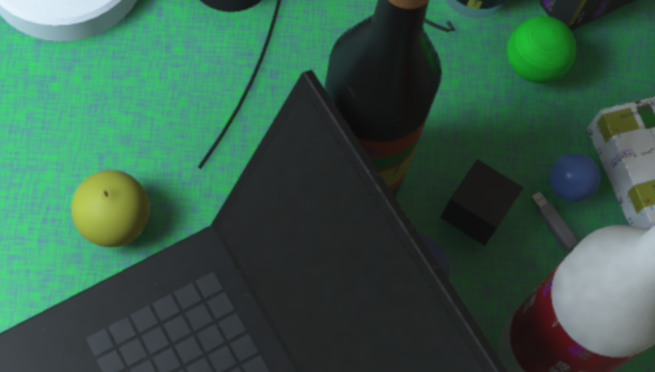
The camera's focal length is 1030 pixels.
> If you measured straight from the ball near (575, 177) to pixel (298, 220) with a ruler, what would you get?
24.9 cm.
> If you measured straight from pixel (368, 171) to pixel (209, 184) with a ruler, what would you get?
24.1 cm.
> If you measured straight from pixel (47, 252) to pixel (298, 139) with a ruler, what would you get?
25.5 cm.
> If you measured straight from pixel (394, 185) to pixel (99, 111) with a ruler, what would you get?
26.1 cm.
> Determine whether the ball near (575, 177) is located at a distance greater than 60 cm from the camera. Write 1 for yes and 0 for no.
1
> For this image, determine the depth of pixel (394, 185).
80.8 cm.
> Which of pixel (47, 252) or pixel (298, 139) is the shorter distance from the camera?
Pixel (298, 139).
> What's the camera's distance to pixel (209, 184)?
85.1 cm.
